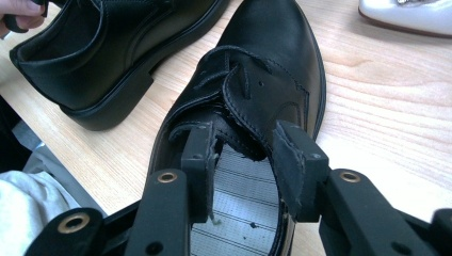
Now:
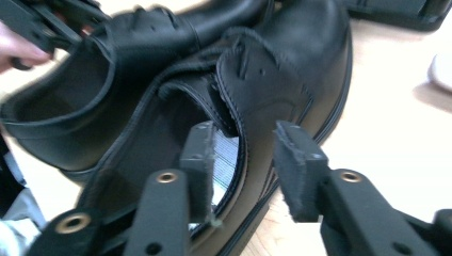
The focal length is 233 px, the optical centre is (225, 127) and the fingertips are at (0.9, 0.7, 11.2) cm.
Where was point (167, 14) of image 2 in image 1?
out of view
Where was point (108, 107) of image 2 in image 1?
[100, 48]
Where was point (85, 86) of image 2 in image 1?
[81, 30]
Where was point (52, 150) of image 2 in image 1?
[57, 88]
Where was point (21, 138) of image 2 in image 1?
[32, 76]
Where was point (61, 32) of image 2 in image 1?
out of view
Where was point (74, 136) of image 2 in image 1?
[74, 75]
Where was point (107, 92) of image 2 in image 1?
[98, 34]
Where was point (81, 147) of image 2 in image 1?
[82, 86]
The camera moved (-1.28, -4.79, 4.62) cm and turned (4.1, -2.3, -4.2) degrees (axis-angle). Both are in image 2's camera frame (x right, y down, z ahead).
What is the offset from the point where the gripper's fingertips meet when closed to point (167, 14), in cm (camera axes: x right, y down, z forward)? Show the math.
Match in image 1: out of view, so can't triangulate
Depth ~ 19.7 cm
Right of the camera = (x - centre x) * depth / focal length = (167 - 225) * 19.7 / 233 = -4.9 cm
Down from the camera = (y - centre y) * depth / focal length = (14 - 127) * 19.7 / 233 = -9.6 cm
Offset = (right, down, depth) - fingertips = (-4.9, -9.6, 19.7) - (0.9, 0.7, 11.2) = (-5.8, -10.3, 8.5) cm
Between the fingers? no
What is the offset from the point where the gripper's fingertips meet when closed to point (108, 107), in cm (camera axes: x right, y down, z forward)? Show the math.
Match in image 1: (100, 48)
Lens distortion: small
Without the rotation = (100, 48) rotated by (-4.1, 2.3, 4.2) degrees = (120, 59)
Shift in y = 59 - 107 = -48 px
Pixels from centre = 59 - 127 = -68 px
Depth = (focal length * move down - pixels from centre * move ahead) / shift = (233 * (-4.79) - (-68) * 4.62) / (-48) = (-1116.07 - (-314.16)) / (-48) = -801.91 / (-48) = 16.7 cm
Right of the camera = (x - centre x) * depth / focal length = (108 - 225) * 16.7 / 233 = -8.4 cm
Down from the camera = (y - centre y) * depth / focal length = (107 - 127) * 16.7 / 233 = -1.4 cm
Offset = (right, down, depth) - fingertips = (-8.4, -1.4, 16.7) - (0.9, 0.7, 11.2) = (-9.3, -2.1, 5.5) cm
Between the fingers? no
